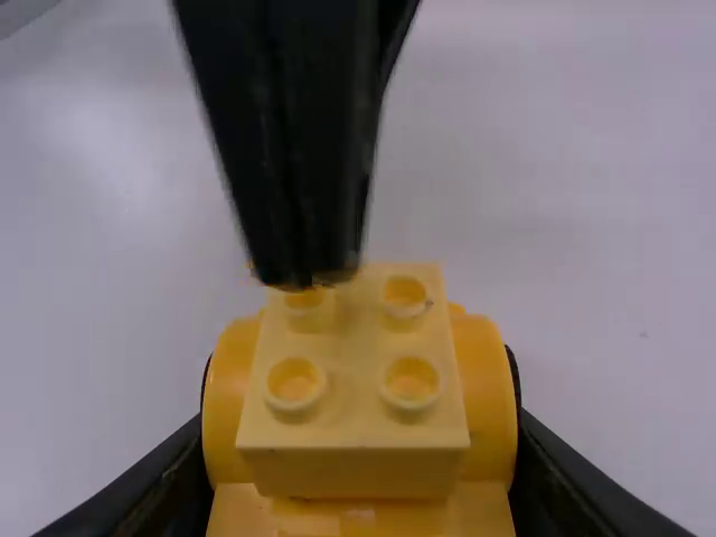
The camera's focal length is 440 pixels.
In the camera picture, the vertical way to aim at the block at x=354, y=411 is up.
